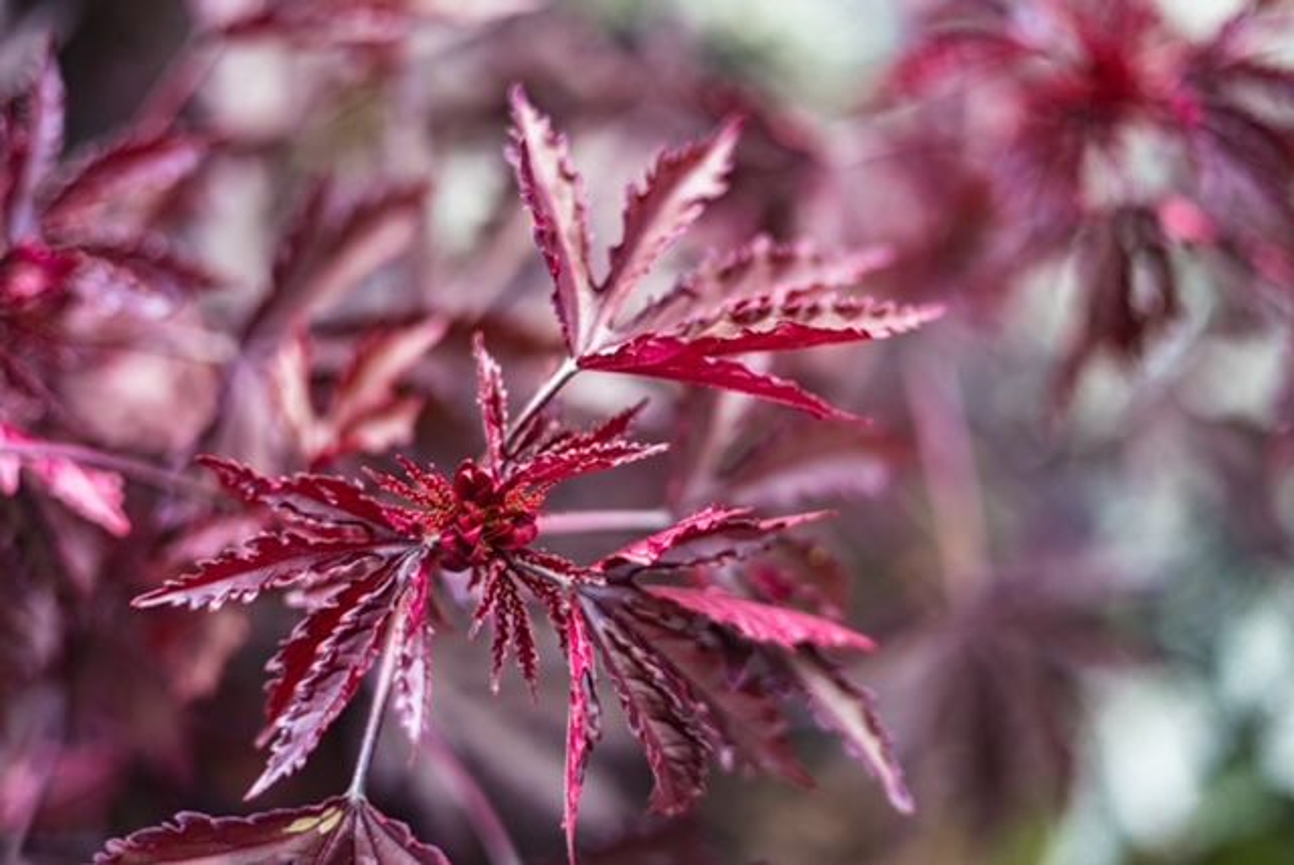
lens-to-pink leaf @ 797,322 distance	35.0 centimeters
sensor-to-red leaf @ 555,215 distance	36.3 centimeters
measured depth of the central leaf rosette	35.1 centimeters
distance from camera to the leaf stem @ 377,708	36.5 centimeters
camera range to the spot at 690,447	43.1 centimeters
the maroon leaf @ 706,372 depth from viewpoint	33.7 centimeters
